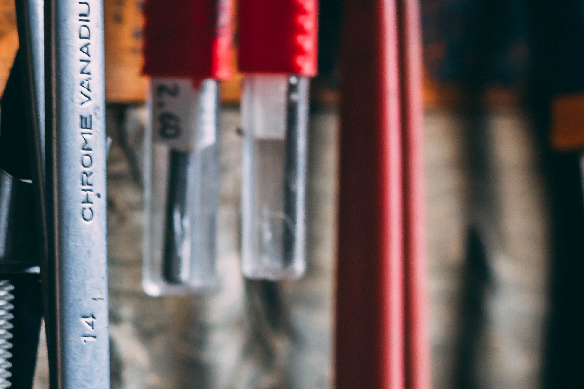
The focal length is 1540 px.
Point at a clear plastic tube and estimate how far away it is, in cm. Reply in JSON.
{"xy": [181, 187], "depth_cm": 34.7}
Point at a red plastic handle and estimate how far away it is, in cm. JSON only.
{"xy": [368, 283], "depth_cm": 35.7}
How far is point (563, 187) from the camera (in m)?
0.465
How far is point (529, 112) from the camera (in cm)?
45.5
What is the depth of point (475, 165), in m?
0.445
